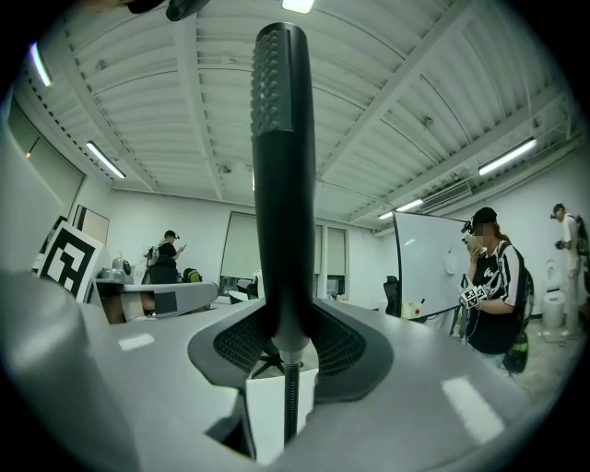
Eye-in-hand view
As far as I can tell, the surface at (x=371, y=296) is 3.63m from the camera.
Between the surface at (x=345, y=247) and the surface at (x=391, y=283), the one closer to the camera is the surface at (x=391, y=283).
In camera coordinates, the surface at (x=180, y=240) has a depth of 2.73m.
Along the camera's viewing axis, the surface at (x=358, y=183) is 2.48m out.
The estimated depth of the surface at (x=371, y=259) from the camera is 3.97m.
The range from the camera to the surface at (x=247, y=175) is 2.50m.
